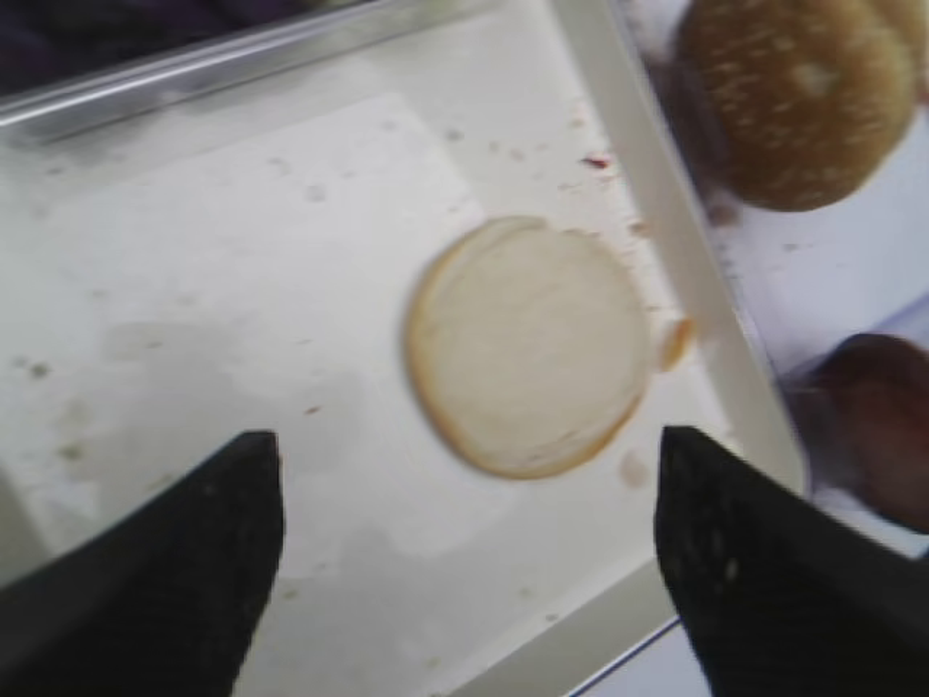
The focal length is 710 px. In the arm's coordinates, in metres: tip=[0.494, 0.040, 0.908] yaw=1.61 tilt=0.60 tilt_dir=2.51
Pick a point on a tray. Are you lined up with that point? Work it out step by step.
Tray: at (214, 254)
Where the gripper would land if it went straight down: (321, 429)
Offset right in the image ≈ -0.034 m
Offset up in the image ≈ 0.055 m
Image right, in the arm's axes = (cos(yaw), sin(yaw)) = (cos(1.61), sin(1.61)) = (-0.039, 0.999)
Image up, in the arm's axes = (-sin(yaw), cos(yaw)) = (-0.999, -0.039)
Move = offset right * image right + offset up * image up = -0.034 * (-0.039, 0.999) + 0.055 * (-0.999, -0.039) = (-0.054, -0.036) m
Goal = tip + move = (0.494, 0.040) + (-0.054, -0.036) = (0.440, 0.004) m
Distance to move = sqrt((-0.054)^2 + (-0.036)^2) = 0.065 m
Lined up (within 0.02 m)? 0.065 >= 0.02, so no
